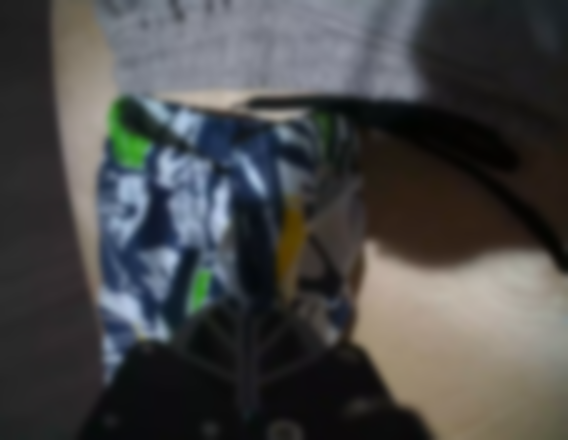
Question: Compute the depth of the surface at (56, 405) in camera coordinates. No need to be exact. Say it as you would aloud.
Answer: Thirty-four inches

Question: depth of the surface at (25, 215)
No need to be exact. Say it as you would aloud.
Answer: Twenty-seven inches

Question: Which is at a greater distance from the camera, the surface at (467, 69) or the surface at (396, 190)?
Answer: The surface at (396, 190)

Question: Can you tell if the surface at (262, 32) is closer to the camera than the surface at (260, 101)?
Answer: Yep

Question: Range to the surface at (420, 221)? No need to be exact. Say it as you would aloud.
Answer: Six inches

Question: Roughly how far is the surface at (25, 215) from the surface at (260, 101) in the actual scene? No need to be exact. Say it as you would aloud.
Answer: Thirty-five inches

